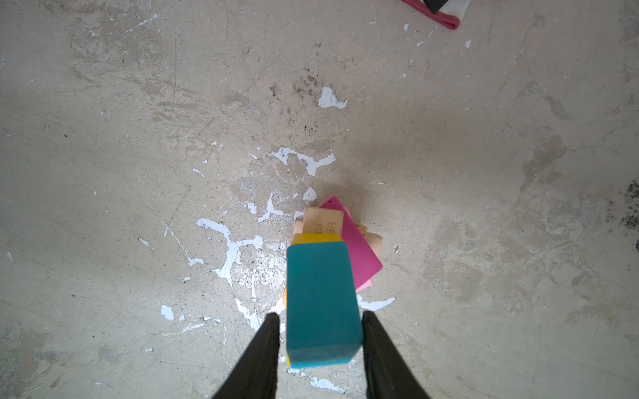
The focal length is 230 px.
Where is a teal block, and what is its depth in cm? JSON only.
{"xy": [324, 338], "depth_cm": 8.5}
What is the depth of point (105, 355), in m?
0.237
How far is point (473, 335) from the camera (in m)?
0.260
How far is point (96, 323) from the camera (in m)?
0.235
